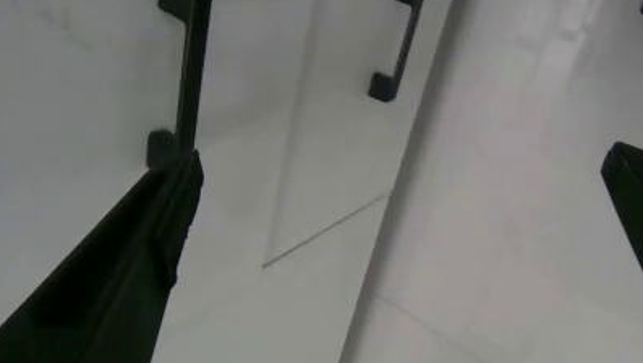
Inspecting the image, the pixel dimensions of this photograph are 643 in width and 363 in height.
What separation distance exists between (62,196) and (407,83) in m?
0.271

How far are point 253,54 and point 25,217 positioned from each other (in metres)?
0.135

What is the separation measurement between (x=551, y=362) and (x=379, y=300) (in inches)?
8.83

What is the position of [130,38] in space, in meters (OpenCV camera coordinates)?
(-0.081, -0.061, 0.240)

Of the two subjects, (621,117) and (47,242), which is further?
(621,117)

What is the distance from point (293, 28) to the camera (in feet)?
1.013

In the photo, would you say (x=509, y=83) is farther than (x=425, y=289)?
No

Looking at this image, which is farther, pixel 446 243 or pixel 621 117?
pixel 446 243

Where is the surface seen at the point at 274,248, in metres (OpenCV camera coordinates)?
(-0.033, 0.050, 0.396)

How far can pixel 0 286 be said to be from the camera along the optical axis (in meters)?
0.251

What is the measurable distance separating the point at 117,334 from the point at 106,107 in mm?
182

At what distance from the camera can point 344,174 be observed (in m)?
0.422

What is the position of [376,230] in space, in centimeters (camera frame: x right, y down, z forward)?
(5.5, 4.8, 51.4)

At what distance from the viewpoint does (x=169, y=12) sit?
242 mm

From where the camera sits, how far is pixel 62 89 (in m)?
0.230

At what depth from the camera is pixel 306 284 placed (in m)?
0.459

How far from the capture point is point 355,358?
700 millimetres

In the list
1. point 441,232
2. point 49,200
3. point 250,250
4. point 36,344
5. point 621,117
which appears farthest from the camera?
point 441,232

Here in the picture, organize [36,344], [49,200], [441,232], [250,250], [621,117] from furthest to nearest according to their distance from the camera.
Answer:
[441,232] → [621,117] → [250,250] → [49,200] → [36,344]

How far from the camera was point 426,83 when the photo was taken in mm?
494

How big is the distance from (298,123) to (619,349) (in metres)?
0.470

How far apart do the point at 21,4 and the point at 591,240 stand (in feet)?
1.806

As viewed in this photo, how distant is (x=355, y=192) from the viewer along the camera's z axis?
1.473 ft
